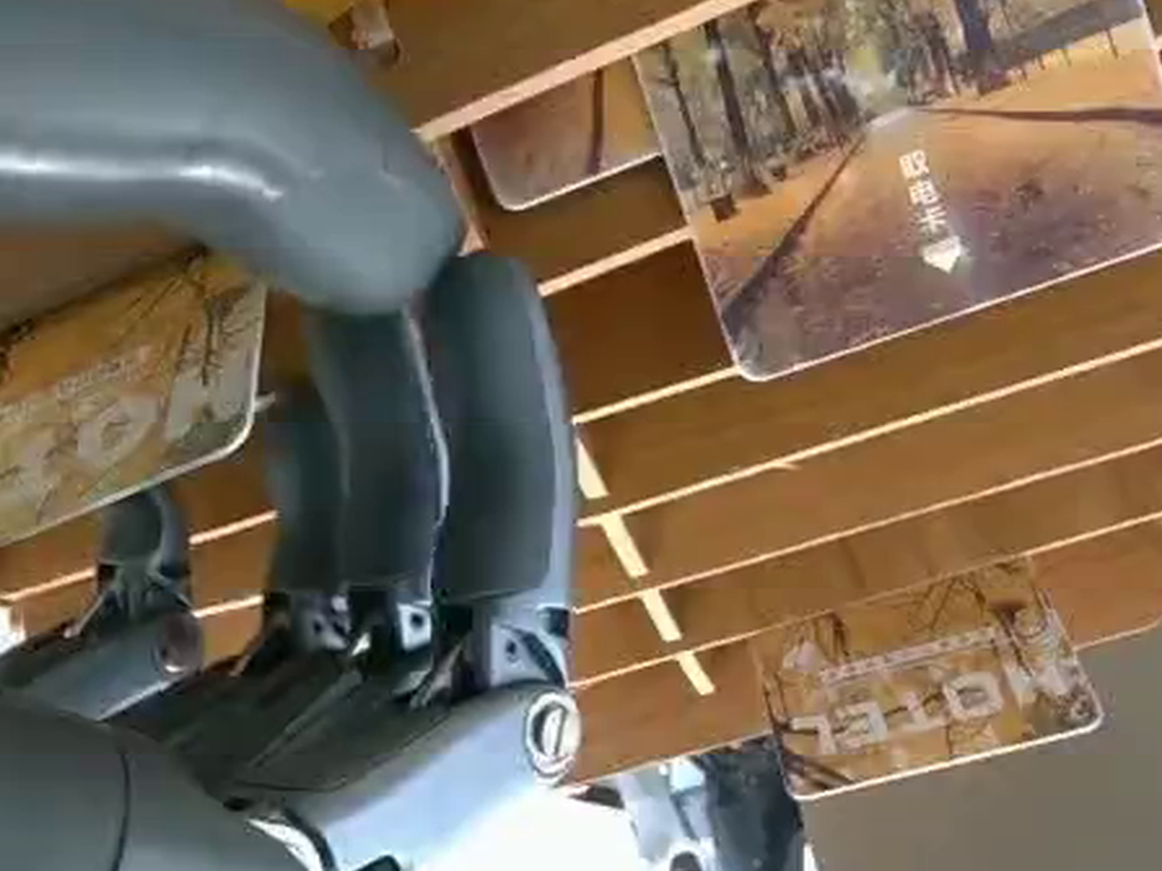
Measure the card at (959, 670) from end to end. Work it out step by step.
Actual size ≈ 5.5 cm
Endpoints: (770, 725), (1067, 640)
Apparent size = √((1067 - 770)² + (725 - 640)²) = 309 px
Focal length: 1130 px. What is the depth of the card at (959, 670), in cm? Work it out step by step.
Distance from the camera = focal length · actual size / apparent size = 1130 · 5.5 / 309 = 20.1 cm
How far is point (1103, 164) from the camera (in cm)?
13.0
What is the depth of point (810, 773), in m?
0.209
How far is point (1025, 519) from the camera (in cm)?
21.0
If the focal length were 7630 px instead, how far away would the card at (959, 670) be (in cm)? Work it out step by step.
Distance from the camera = focal length · actual size / apparent size = 7630 · 5.5 / 309 = 135.8 cm
